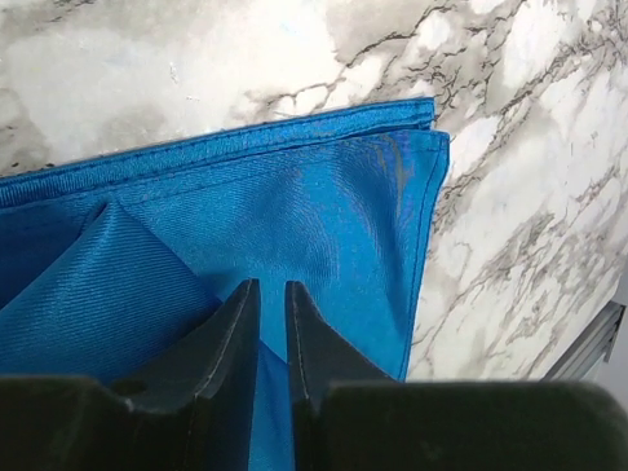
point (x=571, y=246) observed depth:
17 in
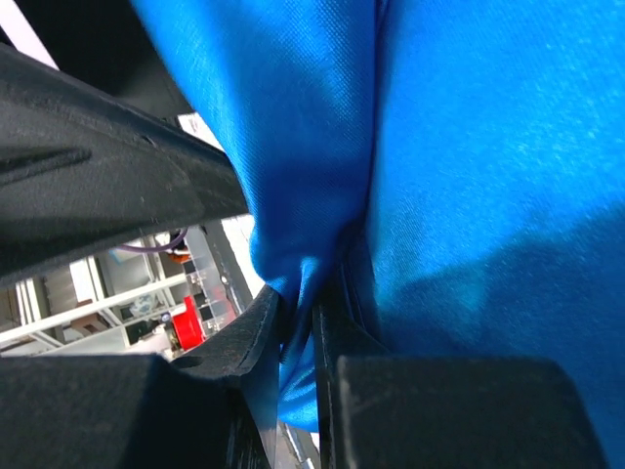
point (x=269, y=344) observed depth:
3 in
